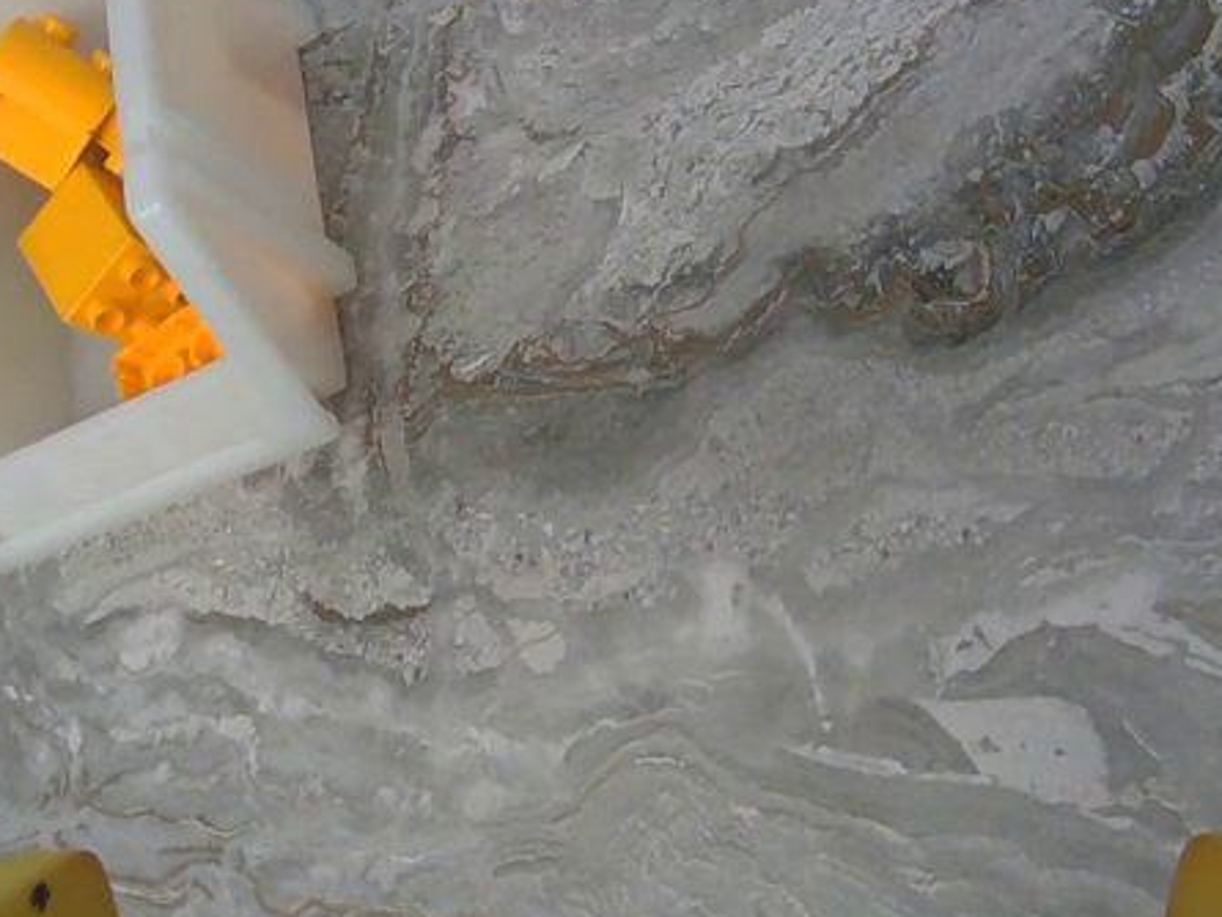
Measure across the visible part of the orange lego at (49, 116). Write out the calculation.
True size ≈ 3.8 cm
Opposite edges: (15, 169), (87, 59)
Apparent size = √((87 − 15)² + (169 − 59)²) = 131 px
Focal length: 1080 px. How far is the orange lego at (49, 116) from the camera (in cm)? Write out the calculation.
Distance from the camera = focal length × true size ÷ apparent size = 1080 × 3.8 ÷ 131 = 31.3 cm
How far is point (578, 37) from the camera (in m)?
0.292
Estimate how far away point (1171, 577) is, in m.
0.206
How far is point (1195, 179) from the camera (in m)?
0.220
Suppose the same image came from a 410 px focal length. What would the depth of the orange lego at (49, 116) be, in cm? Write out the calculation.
Distance from the camera = focal length × true size ÷ apparent size = 410 × 3.8 ÷ 131 = 11.9 cm
